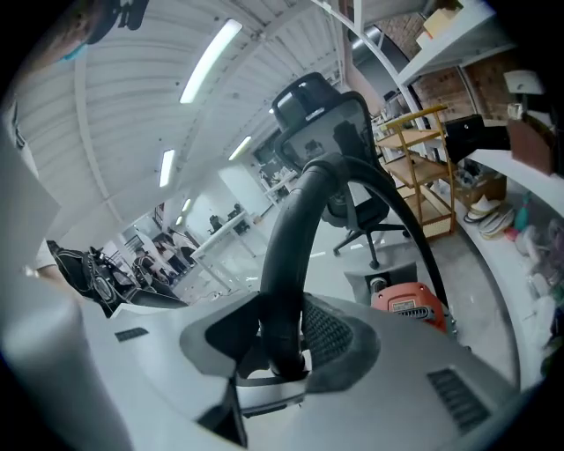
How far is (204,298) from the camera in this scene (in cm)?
208.8

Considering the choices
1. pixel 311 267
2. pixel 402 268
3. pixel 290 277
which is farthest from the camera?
pixel 311 267

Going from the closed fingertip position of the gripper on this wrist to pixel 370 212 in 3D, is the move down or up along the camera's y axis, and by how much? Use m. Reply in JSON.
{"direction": "up", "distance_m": 0.144}

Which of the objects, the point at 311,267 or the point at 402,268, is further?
the point at 311,267

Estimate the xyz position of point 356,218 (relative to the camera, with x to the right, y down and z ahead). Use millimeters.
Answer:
(430, -55, 690)

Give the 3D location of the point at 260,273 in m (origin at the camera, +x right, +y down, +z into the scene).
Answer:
(-0.267, 0.606, 1.731)

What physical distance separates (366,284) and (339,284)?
527 millimetres

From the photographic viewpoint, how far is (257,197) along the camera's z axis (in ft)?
16.781

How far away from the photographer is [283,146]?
61.0 centimetres

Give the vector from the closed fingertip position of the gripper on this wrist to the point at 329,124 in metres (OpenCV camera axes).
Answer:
(0.231, -0.529, 0.391)

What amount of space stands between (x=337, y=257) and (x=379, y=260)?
0.367m

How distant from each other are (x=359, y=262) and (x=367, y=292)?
0.577 meters

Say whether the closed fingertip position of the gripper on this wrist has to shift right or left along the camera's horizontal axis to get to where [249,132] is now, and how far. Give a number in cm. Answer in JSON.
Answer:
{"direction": "left", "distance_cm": 99.8}

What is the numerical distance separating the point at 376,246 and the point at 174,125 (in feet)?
11.413

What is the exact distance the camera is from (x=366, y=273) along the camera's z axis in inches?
16.76

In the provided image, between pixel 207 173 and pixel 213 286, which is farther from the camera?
pixel 207 173

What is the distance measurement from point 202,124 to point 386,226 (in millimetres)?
3319

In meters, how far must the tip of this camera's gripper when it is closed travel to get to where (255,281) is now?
1.680

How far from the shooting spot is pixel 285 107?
1.572 feet

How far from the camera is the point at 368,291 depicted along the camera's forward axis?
1.407 feet

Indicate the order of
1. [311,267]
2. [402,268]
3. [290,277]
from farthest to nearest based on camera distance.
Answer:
[311,267] → [402,268] → [290,277]

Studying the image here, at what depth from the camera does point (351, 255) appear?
1.050 metres

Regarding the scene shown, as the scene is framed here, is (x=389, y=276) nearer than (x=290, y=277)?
No

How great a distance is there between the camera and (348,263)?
3.286ft

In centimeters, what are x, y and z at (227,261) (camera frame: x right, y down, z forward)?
(-126.8, 79.0, 305.2)

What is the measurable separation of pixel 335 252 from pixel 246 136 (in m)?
4.217

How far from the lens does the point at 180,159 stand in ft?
8.681
